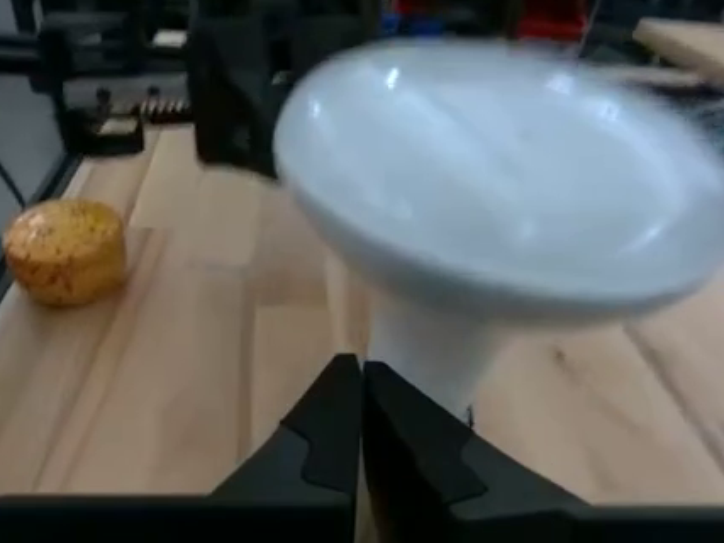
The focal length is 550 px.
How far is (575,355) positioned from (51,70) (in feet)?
0.977

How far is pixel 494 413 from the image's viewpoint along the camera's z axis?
10.93 inches

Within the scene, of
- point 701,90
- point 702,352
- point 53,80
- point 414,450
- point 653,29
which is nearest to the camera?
point 414,450

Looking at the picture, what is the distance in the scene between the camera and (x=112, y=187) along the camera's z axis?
397 mm

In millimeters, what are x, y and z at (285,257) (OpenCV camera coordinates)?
(-51, -9, 356)

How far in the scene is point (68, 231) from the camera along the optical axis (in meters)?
0.278

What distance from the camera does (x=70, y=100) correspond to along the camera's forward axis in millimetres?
215

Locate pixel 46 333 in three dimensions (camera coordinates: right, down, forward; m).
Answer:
(-0.167, 0.033, 0.274)

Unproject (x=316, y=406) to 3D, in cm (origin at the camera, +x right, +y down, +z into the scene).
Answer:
(-0.7, 2.0, 8.0)

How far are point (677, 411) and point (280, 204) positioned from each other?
27.8cm

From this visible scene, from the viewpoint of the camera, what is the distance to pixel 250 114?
0.190m

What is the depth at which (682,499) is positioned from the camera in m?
0.255

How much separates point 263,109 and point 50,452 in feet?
0.562

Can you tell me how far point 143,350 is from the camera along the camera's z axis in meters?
0.276

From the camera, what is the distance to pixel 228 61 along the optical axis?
20.0 centimetres

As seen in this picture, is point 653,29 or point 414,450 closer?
point 414,450

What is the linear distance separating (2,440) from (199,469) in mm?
88

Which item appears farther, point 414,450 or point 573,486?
point 573,486

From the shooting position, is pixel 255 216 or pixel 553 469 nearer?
pixel 553 469

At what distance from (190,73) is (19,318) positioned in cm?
17.1

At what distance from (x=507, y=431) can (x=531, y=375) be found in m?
0.044

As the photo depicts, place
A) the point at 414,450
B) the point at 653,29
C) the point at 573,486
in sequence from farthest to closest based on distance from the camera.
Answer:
the point at 653,29
the point at 573,486
the point at 414,450

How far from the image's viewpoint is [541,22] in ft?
11.120
